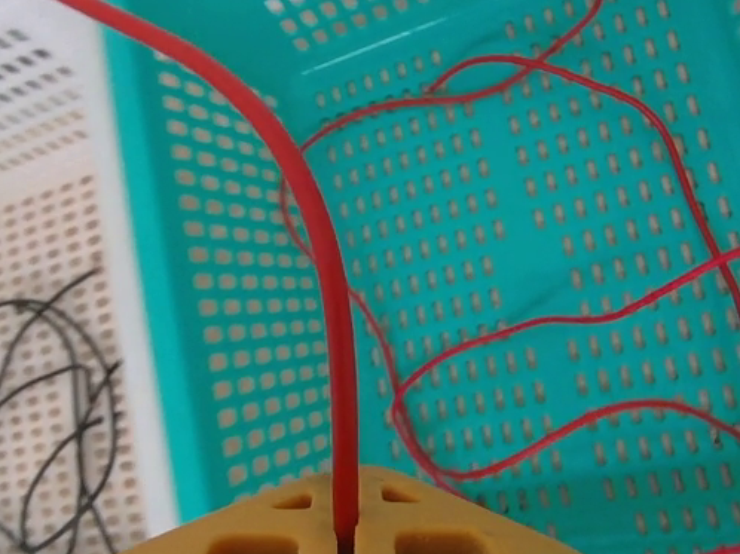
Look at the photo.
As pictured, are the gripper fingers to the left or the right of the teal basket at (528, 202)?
Left
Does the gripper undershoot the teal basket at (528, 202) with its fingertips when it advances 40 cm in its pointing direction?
No
